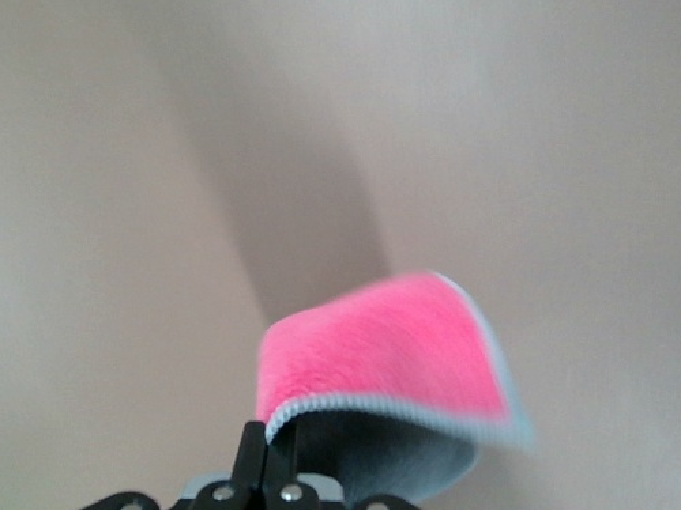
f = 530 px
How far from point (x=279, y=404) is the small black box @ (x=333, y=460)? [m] Not found.
What depth does the camera see point (x=678, y=206) at? [m] Roughly 0.350 m.
For this image, determine the depth of point (x=486, y=143). [m] Roughly 0.370 m.
Where in the image can you see the towel? (x=394, y=366)
